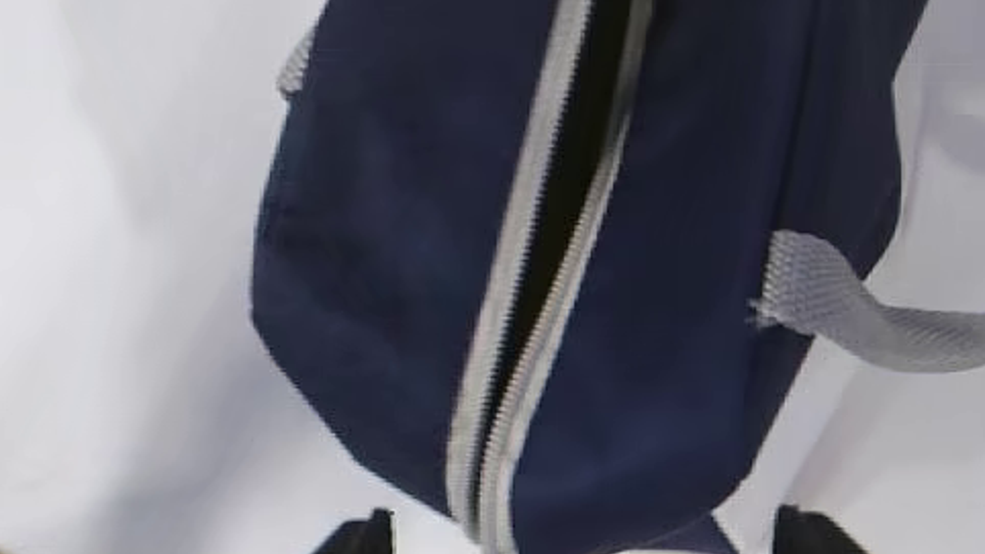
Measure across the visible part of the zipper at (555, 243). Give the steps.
True size ≈ 2.1 cm
Endpoints: (502, 231), (591, 252)
Size in pixels = √((591 - 502)² + (252 - 231)²) = 91 px
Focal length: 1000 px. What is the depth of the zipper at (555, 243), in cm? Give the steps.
Distance = focal length × true size / size in pixels = 1000 × 2.1 / 91 = 23.1 cm
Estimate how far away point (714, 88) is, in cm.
21.1
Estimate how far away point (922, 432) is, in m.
0.375
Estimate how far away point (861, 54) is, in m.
0.227
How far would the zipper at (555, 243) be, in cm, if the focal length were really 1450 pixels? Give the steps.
Distance = focal length × true size / size in pixels = 1450 × 2.1 / 91 = 33.5 cm
